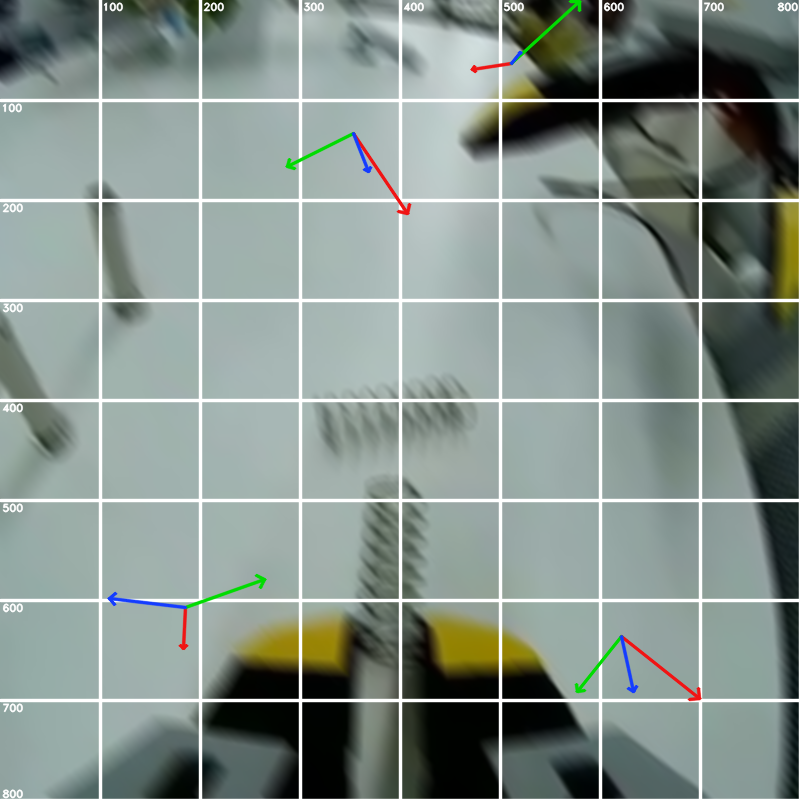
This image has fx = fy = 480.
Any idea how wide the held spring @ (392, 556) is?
About 0.7 inches across.
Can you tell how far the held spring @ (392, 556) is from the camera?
5.5 inches, roughly.
